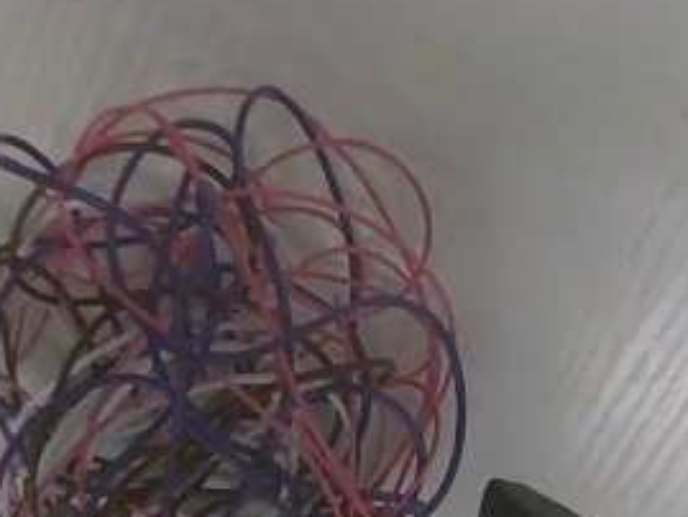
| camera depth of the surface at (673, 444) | 9 inches |
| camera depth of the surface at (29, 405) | 9 inches |
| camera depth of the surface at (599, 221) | 9 inches |
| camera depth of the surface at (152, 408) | 8 inches |
